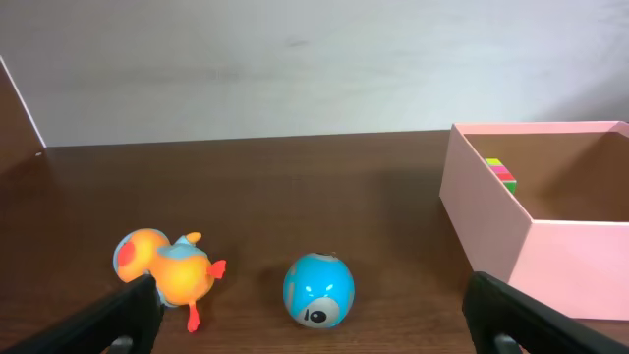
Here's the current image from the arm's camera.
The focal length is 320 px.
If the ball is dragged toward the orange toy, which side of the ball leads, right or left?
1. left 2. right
1. left
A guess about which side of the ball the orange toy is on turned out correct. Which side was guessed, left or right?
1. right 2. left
2. left
